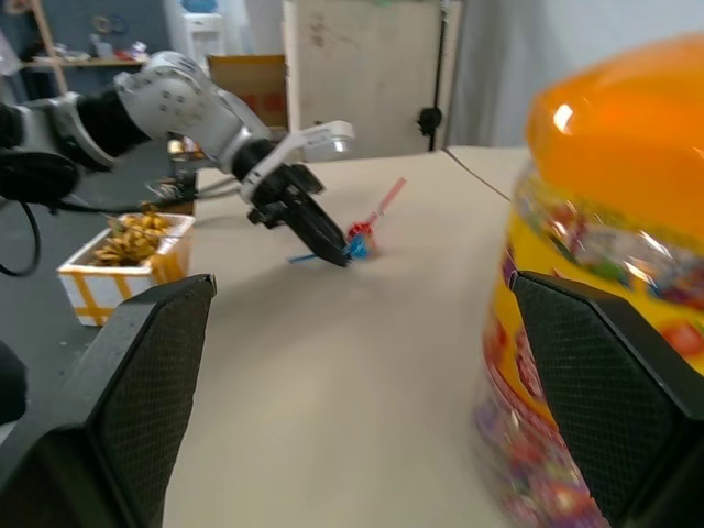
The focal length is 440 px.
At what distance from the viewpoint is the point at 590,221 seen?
0.444ft

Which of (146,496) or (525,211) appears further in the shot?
(525,211)

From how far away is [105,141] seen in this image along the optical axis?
14.77 inches

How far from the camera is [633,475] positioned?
0.062 meters

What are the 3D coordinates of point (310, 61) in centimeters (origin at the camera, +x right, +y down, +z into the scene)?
(-8.1, -46.3, 99.2)

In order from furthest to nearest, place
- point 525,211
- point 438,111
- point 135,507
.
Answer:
1. point 438,111
2. point 525,211
3. point 135,507

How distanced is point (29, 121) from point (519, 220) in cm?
38.6

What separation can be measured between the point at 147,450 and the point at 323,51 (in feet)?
3.453

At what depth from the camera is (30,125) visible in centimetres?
34.8

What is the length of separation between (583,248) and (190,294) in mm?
121

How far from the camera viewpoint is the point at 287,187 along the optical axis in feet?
1.275

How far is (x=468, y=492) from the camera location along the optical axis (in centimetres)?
22.7

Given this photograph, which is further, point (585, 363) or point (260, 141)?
point (260, 141)

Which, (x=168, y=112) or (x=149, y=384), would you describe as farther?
(x=168, y=112)

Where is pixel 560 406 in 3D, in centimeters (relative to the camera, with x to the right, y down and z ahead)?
(4.1, 2.8, 8.2)

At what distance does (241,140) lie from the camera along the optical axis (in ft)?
1.296

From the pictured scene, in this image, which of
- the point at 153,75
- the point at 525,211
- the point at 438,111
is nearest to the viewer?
the point at 525,211

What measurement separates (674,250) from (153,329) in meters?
0.131

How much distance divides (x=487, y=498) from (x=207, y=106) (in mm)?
366

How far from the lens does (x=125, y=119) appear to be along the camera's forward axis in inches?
14.59

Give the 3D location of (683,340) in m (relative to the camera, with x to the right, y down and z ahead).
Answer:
(0.098, 0.023, 0.123)

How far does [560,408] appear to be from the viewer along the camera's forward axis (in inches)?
3.23

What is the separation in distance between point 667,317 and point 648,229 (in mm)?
27
